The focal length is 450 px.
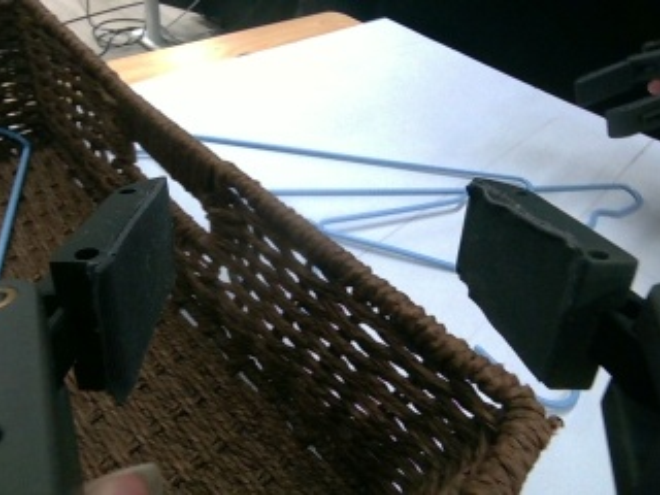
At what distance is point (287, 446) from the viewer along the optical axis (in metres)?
0.218

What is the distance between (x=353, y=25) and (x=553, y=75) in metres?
0.318

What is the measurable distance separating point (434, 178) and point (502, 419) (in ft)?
1.010

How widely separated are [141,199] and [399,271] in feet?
0.813

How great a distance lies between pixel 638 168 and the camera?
1.615ft

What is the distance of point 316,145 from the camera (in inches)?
16.35

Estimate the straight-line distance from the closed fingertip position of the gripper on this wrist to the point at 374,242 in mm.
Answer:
230

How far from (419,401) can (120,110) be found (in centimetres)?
20.1

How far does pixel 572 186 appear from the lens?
44.3 centimetres

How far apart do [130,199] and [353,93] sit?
0.442m

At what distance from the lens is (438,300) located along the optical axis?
1.020 ft

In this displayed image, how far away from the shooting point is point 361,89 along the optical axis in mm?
509

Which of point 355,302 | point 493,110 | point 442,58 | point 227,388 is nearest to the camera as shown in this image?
point 355,302

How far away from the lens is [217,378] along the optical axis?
0.234 m

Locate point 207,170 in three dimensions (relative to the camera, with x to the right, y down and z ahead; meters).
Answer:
(-0.054, -0.034, 0.192)

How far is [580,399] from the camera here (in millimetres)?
279

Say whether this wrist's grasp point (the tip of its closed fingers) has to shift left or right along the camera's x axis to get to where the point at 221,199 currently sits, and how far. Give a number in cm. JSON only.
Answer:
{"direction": "left", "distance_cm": 4.3}

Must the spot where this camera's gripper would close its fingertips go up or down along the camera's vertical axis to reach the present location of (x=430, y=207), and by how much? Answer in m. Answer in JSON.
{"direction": "up", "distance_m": 0.029}

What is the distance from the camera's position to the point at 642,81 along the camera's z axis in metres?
0.393

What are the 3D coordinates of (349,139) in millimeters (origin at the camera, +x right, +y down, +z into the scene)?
(18, -104, 433)

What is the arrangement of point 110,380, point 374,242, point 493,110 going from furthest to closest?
point 493,110 → point 374,242 → point 110,380

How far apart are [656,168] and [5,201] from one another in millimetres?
604

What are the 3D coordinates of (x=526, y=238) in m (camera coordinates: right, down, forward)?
(0.039, -0.002, 0.093)

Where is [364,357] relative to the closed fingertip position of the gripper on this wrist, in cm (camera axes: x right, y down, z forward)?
(1.8, 4.5, 6.0)

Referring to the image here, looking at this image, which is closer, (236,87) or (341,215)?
(341,215)

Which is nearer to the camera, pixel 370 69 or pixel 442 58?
pixel 370 69

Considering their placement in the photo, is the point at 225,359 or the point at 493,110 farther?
the point at 493,110
